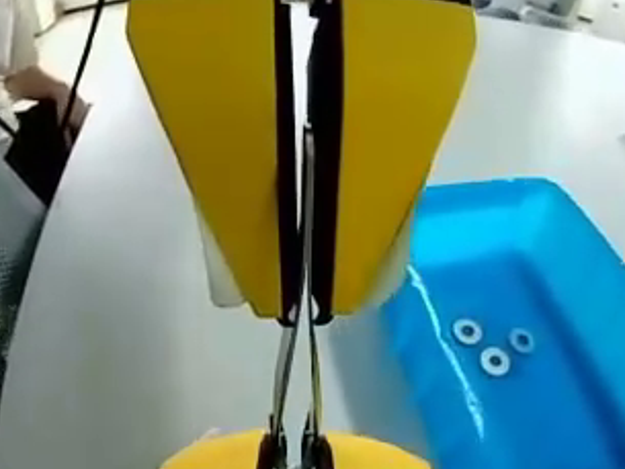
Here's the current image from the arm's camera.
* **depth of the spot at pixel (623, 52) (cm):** 73.9
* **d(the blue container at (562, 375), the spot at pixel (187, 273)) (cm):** 20.8
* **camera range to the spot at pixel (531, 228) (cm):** 23.5
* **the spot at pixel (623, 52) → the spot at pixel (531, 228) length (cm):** 87.5
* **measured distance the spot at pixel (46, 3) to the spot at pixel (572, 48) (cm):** 424.7
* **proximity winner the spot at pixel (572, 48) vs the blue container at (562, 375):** blue container at (562, 375)
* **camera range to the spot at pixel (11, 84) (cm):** 73.1
